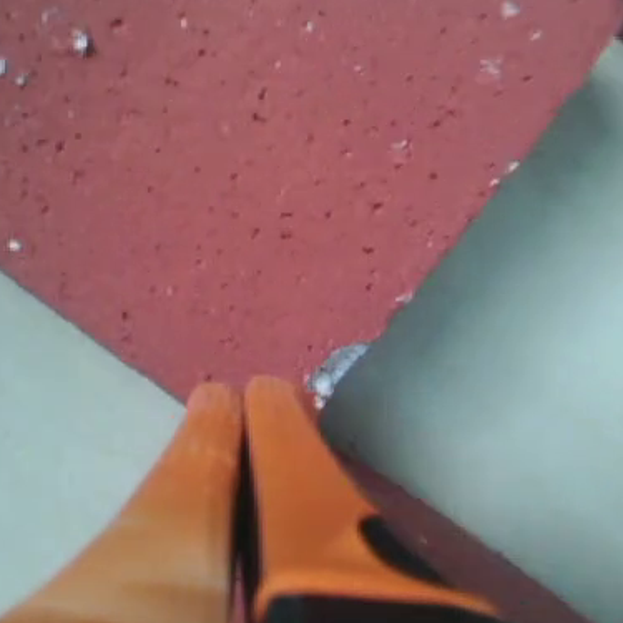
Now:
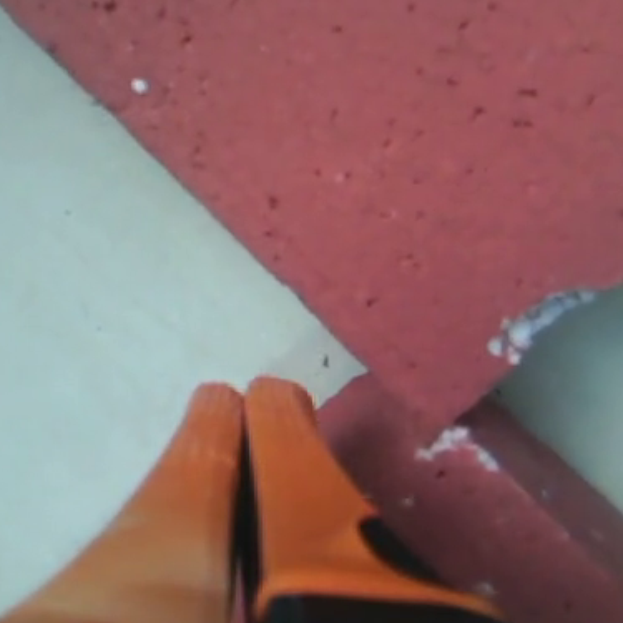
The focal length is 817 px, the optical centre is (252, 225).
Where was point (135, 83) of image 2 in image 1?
[11, 244]
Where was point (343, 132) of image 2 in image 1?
[165, 259]
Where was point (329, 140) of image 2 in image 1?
[157, 266]
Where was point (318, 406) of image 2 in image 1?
hidden
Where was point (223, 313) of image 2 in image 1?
[116, 413]
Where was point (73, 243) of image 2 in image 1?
out of view
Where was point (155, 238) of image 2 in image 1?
[52, 360]
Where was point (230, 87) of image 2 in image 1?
[80, 239]
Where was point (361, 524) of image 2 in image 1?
on the gripper
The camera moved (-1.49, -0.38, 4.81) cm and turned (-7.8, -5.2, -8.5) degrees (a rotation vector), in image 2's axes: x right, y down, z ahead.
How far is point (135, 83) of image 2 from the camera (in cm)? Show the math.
Match in image 1: (11, 244)
Lens distortion: small
Without the rotation = (11, 244) rotated by (7.8, 5.2, 8.5) degrees = (96, 103)
Parallax in x = 96 − 135 = -39 px
Pixels from centre = 96 − 252 = -156 px
Depth = (focal length × move right − pixels from centre × move ahead) ÷ parallax = (817 × (-1.49) − (-156) × 4.81) ÷ (-39) = (-1217.33 − (-750.36)) ÷ (-39) = -466.97 ÷ (-39) = 12.0 cm
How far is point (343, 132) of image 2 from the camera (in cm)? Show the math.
Match in image 1: (165, 259)
Lens distortion: small
Without the rotation = (165, 259) rotated by (7.8, 5.2, 8.5) degrees = (243, 140)
Parallax in x = 243 − 343 = -100 px
Pixels from centre = 243 − 252 = -9 px
Depth = (focal length × move right − pixels from centre × move ahead) ÷ parallax = (817 × (-1.49) − (-9) × 4.81) ÷ (-100) = (-1217.33 − (-43.29)) ÷ (-100) = -1174.04 ÷ (-100) = 11.7 cm
